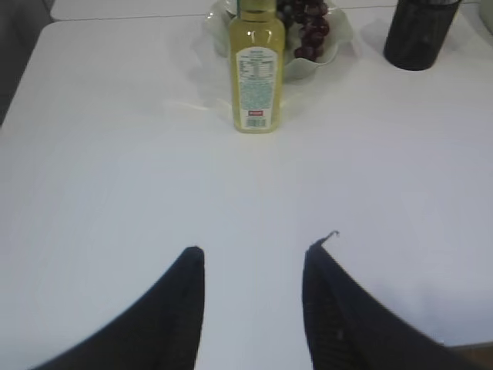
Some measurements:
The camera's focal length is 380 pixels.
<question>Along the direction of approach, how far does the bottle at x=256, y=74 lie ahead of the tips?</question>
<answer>About 12.9 in</answer>
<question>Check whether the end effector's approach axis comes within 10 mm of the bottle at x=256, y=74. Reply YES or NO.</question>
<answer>NO</answer>
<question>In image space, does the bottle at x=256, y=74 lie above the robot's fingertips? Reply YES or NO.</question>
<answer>YES</answer>
